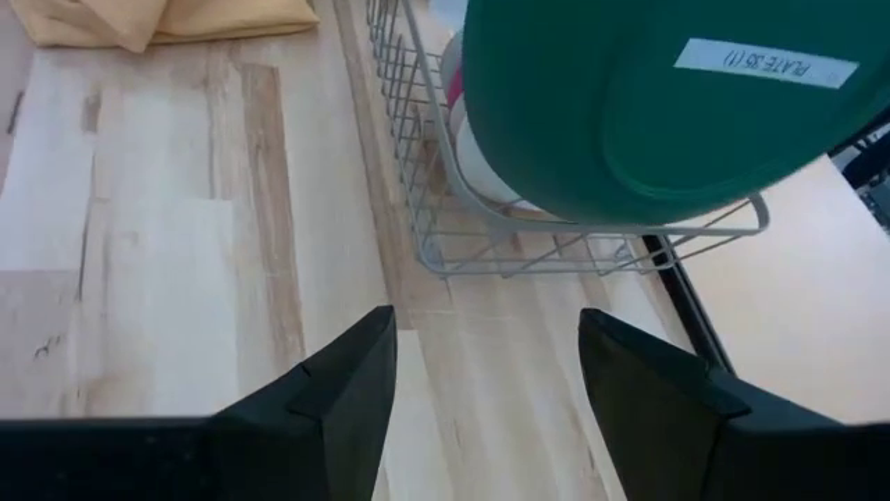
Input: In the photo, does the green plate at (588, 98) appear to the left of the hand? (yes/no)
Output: No
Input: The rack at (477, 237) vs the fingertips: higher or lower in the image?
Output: Higher
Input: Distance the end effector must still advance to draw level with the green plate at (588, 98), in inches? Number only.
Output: 4.5
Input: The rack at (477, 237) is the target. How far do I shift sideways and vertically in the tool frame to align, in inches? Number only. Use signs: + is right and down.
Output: 0.4, 3.4
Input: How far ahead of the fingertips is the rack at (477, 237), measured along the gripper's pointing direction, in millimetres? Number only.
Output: 323
